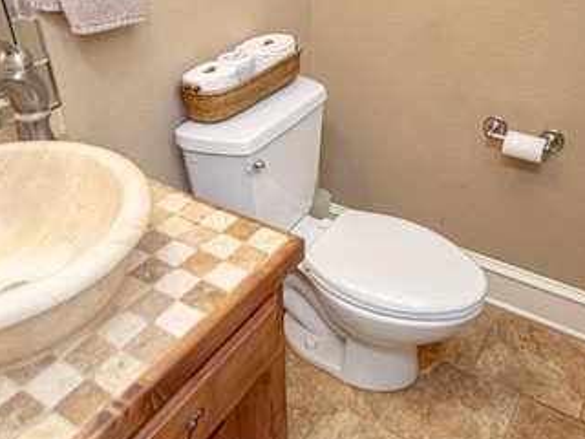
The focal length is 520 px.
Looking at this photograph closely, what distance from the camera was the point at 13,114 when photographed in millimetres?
970

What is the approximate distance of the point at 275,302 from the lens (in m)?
0.86

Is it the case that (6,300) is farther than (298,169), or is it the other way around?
(298,169)

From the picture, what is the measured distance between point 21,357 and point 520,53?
1352mm

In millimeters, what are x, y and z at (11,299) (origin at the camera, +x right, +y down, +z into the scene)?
(-273, 77, 523)

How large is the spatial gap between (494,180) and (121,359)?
4.31 feet

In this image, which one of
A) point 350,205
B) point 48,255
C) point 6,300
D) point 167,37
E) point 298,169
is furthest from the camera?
point 350,205

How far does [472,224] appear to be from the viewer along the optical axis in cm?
173

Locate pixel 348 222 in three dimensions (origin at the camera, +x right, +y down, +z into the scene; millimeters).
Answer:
(162, 5, 1470)

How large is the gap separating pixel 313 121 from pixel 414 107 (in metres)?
0.41

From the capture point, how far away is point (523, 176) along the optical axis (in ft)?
5.08

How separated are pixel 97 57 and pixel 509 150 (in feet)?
3.61

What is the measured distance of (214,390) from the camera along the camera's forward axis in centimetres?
76

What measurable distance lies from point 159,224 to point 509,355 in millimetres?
1273

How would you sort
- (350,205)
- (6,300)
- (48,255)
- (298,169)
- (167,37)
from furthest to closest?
(350,205)
(298,169)
(167,37)
(48,255)
(6,300)

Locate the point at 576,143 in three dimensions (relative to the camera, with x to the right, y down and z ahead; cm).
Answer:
(80, -21, 141)

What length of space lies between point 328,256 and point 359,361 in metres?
0.37

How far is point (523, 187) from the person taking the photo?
1.56m

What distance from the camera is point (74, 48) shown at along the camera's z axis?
1001 mm

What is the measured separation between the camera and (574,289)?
163 cm

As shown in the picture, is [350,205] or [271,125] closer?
[271,125]

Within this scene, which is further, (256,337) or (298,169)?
(298,169)

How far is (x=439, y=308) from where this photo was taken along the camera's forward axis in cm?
121
